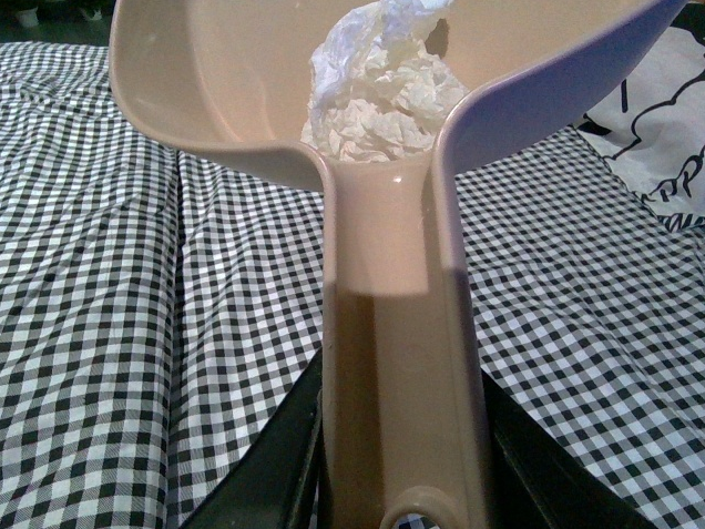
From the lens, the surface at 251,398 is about 44.0 centimetres away.
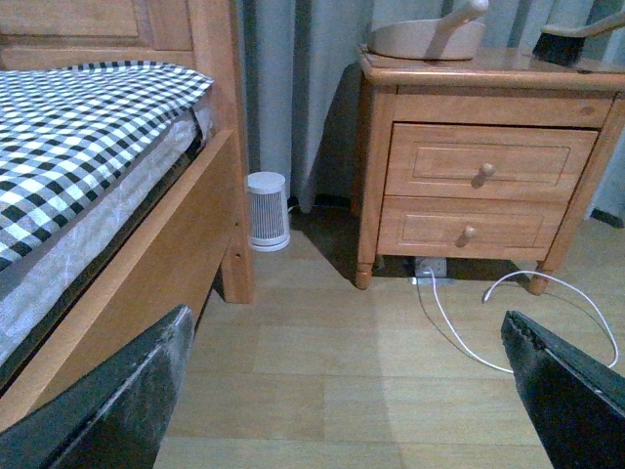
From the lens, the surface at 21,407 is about 22.1 centimetres away.
